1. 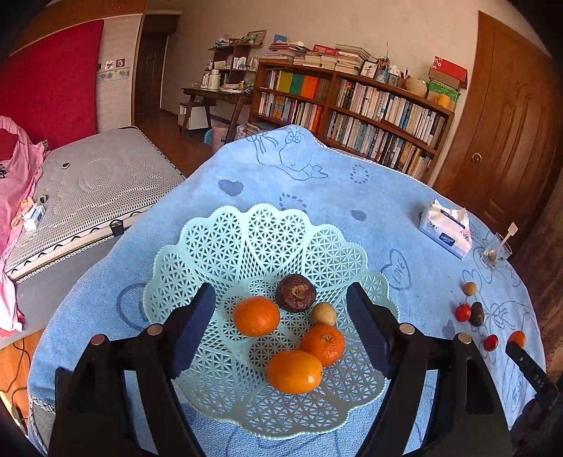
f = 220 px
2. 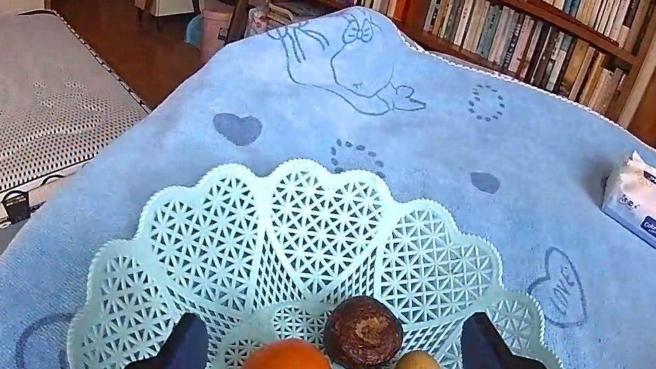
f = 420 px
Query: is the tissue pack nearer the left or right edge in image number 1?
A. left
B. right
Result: B. right
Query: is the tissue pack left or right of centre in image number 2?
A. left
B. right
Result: B. right
